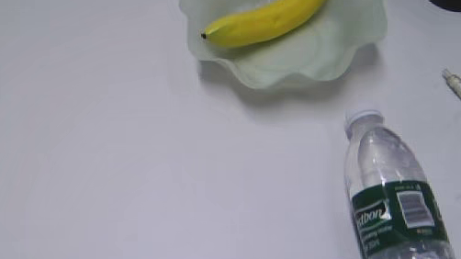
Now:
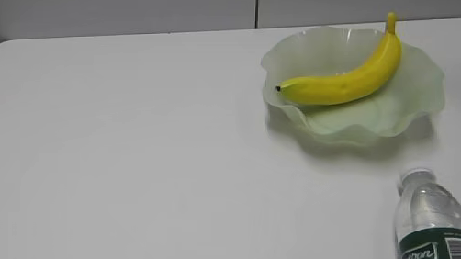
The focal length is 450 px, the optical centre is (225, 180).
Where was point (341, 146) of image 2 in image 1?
[282, 90]
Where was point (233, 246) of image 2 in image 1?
[182, 229]
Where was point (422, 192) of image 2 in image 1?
[370, 142]
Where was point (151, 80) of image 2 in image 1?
[61, 39]
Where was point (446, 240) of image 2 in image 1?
[398, 195]
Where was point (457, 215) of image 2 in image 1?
[407, 163]
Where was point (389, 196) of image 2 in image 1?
[337, 140]
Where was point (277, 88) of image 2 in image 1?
[203, 36]
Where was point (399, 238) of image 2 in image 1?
[351, 193]
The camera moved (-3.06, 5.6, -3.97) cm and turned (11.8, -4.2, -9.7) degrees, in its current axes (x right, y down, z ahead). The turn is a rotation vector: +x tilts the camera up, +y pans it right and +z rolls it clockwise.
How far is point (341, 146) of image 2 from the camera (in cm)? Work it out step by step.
Match in image 1: (282, 90)
Lens distortion: small
Without the rotation = (282, 90) rotated by (-11.8, 4.2, 9.7) degrees = (321, 196)
Parallax in y = 196 - 146 = 50 px
Pixels from centre = 196 - 180 = 16 px
Depth = (focal length * move down - pixels from centre * move ahead) / parallax = (450 * 5.6 - 16 * (-3.97)) / 50 = (2520 - (-63.52)) / 50 = 2583.52 / 50 = 51.7 cm
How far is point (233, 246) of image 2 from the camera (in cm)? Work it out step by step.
Match in image 1: (182, 229)
Lens distortion: small
Without the rotation = (182, 229) rotated by (-11.8, 4.2, 9.7) degrees = (198, 320)
Parallax in y = 320 - 246 = 74 px
Pixels from centre = 320 - 180 = 140 px
Depth = (focal length * move down - pixels from centre * move ahead) / parallax = (450 * 5.6 - 140 * (-3.97)) / 74 = (2520 - (-555.8)) / 74 = 3075.8 / 74 = 41.6 cm
